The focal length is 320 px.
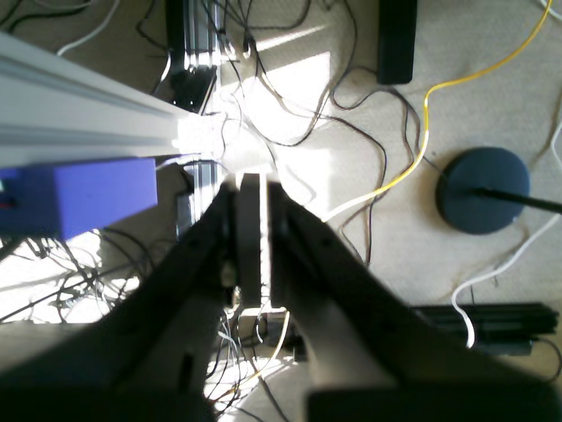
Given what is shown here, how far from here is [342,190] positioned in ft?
2.793

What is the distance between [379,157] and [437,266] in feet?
1.160

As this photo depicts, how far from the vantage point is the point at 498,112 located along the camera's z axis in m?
0.834

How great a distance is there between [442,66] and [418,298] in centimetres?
61.2

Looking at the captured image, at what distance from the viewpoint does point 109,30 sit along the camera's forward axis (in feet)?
2.366

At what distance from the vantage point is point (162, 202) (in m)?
0.823

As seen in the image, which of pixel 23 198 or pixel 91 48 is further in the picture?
pixel 91 48

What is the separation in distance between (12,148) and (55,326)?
3.105 feet

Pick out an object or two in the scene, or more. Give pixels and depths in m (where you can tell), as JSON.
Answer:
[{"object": "yellow cable", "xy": [426, 117]}, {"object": "purple box", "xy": [37, 196], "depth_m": 0.158}]

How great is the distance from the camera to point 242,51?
754 millimetres

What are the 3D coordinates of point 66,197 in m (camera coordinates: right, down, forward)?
(-0.115, -0.007, 0.164)

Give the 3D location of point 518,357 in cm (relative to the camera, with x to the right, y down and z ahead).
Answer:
(70.7, 43.8, 99.5)

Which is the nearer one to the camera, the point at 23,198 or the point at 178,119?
the point at 23,198

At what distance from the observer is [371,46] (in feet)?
2.539

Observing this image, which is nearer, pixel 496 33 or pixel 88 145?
pixel 88 145

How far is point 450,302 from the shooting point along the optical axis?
94.6cm

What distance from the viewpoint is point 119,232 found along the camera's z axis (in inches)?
32.76

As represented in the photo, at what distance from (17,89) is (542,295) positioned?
4.046ft
